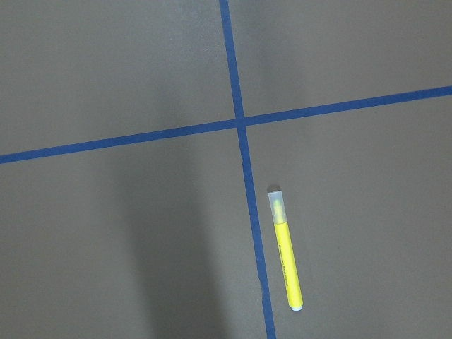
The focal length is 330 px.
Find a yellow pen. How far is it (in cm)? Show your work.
Pixel: (277, 203)
Endpoints: (275, 191), (297, 310)
Span in the image = sqrt((297 - 275)^2 + (310 - 191)^2) = 121 px
Real span: about 13.4 cm
Depth = focal length * real span / span in the image = 330 * 13.4 / 121 = 36.5 cm
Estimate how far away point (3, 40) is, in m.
0.393
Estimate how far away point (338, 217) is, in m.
0.371
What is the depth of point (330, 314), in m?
0.371
